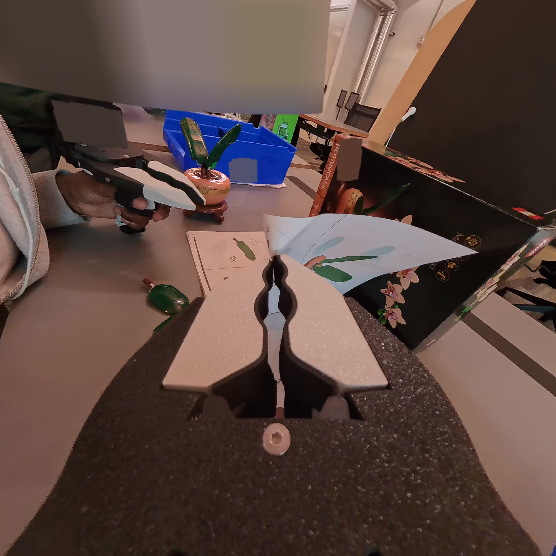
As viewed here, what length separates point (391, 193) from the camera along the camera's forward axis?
27.3cm

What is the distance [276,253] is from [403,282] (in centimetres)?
20.2

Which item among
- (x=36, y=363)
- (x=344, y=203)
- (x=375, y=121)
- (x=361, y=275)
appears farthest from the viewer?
(x=375, y=121)

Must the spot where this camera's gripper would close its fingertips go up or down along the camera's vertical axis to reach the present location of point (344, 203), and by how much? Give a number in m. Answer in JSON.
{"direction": "up", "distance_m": 0.098}

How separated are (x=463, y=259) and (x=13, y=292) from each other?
1.421 feet

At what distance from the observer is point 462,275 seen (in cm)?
22.2

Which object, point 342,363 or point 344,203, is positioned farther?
point 344,203

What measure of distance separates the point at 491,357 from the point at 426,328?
0.18 meters

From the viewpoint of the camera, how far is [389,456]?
4.7 cm

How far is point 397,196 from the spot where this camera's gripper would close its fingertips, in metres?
0.20

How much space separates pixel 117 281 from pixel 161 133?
2.301 ft

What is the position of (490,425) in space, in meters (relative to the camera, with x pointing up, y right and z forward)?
(-0.162, 0.233, 0.255)

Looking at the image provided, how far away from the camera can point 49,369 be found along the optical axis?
0.637 ft

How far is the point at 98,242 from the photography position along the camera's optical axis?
1.059 ft

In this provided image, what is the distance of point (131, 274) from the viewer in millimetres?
294

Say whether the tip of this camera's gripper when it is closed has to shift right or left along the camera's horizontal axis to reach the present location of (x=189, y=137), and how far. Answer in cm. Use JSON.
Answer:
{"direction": "left", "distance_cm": 15.1}

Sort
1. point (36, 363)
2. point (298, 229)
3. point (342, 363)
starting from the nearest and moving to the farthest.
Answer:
point (342, 363) → point (298, 229) → point (36, 363)

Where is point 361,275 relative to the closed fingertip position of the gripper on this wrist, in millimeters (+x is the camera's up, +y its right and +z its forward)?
(-9, 61, 23)

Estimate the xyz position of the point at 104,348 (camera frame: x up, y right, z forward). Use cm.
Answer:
(-6.6, -16.2, 21.8)

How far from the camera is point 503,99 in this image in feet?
0.93

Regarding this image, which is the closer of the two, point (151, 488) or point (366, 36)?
point (151, 488)

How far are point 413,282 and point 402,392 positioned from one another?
0.24m

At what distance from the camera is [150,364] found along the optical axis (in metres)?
0.07

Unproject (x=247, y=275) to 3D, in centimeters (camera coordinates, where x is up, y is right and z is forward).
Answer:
(0.1, -1.4, 10.8)

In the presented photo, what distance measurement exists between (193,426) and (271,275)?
0.255 ft

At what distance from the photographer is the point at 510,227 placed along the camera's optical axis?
7.43 inches

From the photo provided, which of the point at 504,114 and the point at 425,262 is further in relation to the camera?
the point at 504,114
